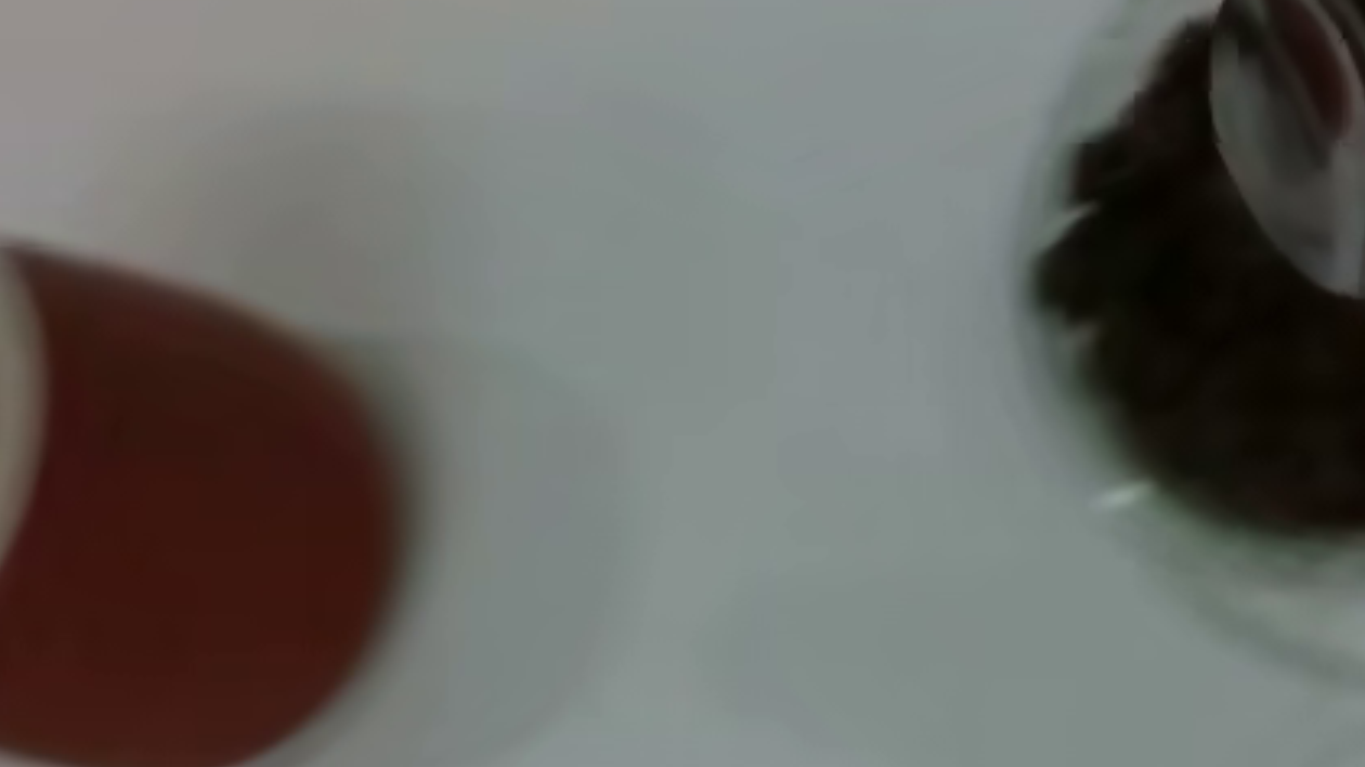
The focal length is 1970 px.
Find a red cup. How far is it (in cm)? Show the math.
Pixel: (89, 511)
Edge pixels: (19, 751), (138, 278)
Size in the image = √((138 − 19)² + (751 − 278)²) = 488 px
Physical size ≈ 8.6 cm
Distance from the camera = focal length × physical size ÷ size in the image = 1970 × 8.6 ÷ 488 = 34.7 cm
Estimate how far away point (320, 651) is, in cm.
37.2
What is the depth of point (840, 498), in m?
0.34
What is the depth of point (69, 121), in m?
0.46
